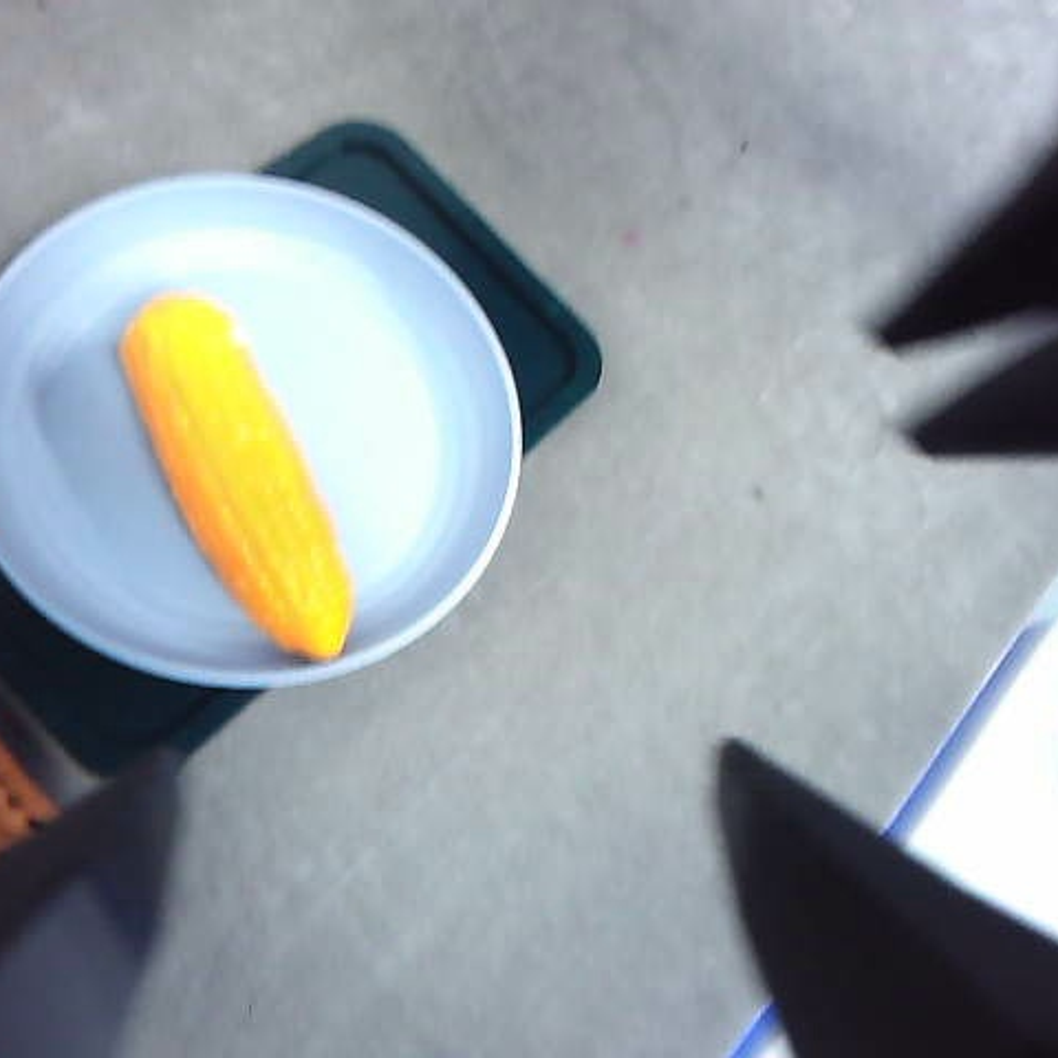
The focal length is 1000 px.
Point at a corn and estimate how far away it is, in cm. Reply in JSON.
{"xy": [239, 477], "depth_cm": 34.9}
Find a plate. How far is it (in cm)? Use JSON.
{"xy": [415, 355], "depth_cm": 41.4}
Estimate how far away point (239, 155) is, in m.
0.431
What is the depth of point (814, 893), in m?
0.094
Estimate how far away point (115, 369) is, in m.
0.382
